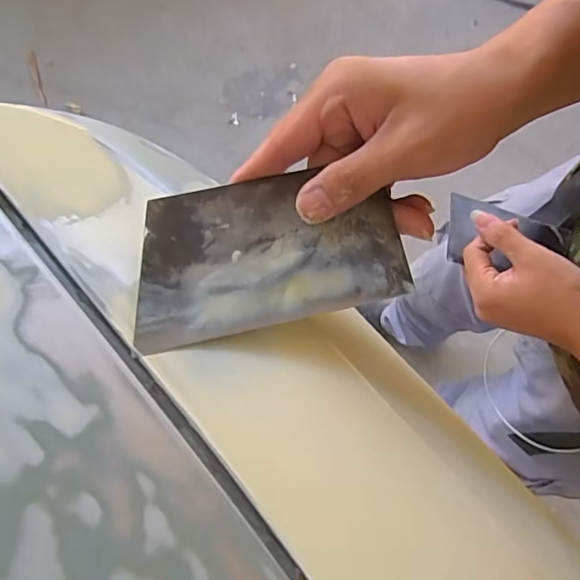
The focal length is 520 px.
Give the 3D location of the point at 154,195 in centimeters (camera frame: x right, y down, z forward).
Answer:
(-7.4, -5.2, 28.8)

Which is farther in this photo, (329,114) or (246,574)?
(329,114)

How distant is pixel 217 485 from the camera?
21.8cm

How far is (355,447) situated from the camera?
234mm

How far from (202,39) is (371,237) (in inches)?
57.69

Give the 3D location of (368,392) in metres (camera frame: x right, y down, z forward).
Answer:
(0.038, 0.050, 0.251)

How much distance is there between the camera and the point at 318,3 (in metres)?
1.61

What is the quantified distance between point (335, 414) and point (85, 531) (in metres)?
0.11

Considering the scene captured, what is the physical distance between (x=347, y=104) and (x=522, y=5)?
1.83 meters

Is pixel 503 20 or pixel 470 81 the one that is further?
pixel 503 20

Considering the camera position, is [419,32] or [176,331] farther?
[419,32]

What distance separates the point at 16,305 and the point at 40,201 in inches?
2.32

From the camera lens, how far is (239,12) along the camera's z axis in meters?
1.57

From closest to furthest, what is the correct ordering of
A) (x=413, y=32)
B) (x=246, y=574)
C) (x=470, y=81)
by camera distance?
(x=246, y=574) → (x=470, y=81) → (x=413, y=32)

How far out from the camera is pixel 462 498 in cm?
23.2

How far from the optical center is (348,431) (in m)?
0.24

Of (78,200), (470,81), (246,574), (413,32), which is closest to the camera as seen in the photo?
(246,574)

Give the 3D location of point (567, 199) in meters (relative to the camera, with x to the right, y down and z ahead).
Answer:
(0.263, -0.086, 0.484)

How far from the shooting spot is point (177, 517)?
0.21 m

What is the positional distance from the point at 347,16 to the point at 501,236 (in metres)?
1.44

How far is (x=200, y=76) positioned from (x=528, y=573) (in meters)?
1.51

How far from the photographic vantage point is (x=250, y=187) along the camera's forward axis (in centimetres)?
26.4

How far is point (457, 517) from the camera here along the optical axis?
0.745 feet
